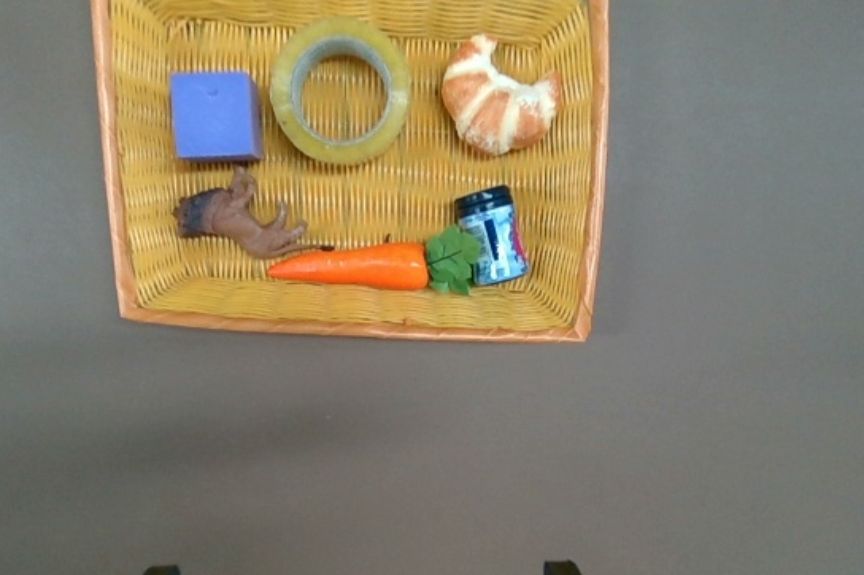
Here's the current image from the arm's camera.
From the camera's perspective, should a hand pushing the tape sideways away from the gripper start on its right or left side? right
If a push sent the croissant sliding toward the tape, which direction would it head from the camera's viewpoint, right or left? left
Counting everything to the gripper's right as seen by the camera, is the croissant one of the things counted? yes
